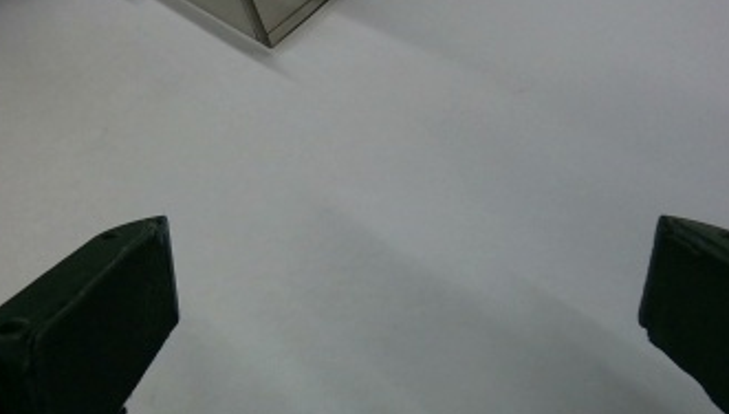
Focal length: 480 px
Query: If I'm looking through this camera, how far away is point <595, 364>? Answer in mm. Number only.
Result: 118
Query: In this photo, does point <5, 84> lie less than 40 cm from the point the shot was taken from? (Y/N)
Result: Y.
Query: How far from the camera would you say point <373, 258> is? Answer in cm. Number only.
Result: 14.2
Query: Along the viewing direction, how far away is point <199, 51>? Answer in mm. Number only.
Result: 202
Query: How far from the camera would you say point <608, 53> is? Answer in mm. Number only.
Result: 168
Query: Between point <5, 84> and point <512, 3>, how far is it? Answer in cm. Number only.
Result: 22.2
